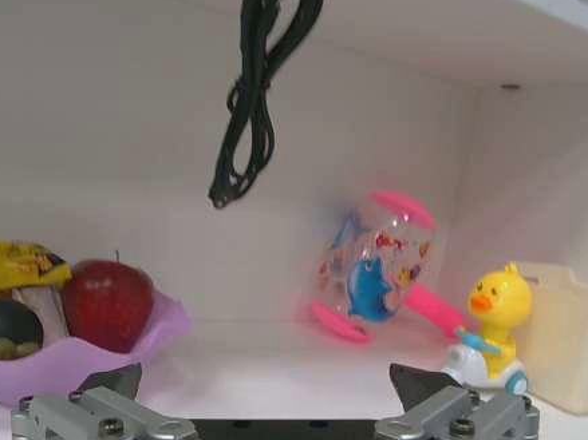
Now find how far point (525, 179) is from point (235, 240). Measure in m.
0.381
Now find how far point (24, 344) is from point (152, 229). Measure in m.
0.231
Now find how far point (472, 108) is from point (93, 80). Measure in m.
0.516
